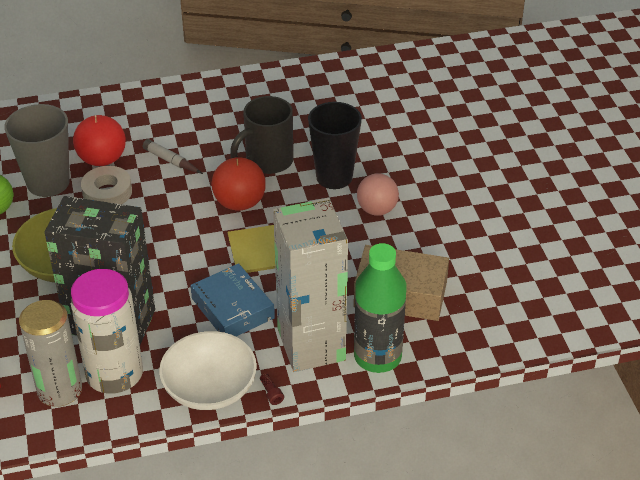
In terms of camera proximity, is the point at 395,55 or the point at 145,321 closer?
the point at 145,321

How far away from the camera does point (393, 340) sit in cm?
146.9

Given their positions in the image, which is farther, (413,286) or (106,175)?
(106,175)

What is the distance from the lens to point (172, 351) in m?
1.490

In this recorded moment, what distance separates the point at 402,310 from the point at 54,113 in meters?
0.586

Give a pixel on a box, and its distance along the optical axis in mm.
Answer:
[100, 246], 1422 mm

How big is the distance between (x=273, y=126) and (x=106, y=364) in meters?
0.441

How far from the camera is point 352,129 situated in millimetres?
1668

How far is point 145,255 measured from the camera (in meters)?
1.500

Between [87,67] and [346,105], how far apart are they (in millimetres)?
1705

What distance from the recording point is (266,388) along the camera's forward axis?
57.92 inches

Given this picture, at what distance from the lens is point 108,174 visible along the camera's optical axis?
1736 millimetres

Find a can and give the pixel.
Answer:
(51, 352)

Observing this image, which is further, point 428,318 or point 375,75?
point 375,75

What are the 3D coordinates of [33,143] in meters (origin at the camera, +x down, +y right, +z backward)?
(-0.127, -0.378, -1.648)

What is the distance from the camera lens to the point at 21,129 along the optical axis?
67.44 inches

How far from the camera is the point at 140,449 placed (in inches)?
56.68

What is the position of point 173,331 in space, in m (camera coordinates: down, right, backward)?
(0.114, -0.182, -1.551)

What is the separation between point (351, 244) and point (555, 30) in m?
0.598
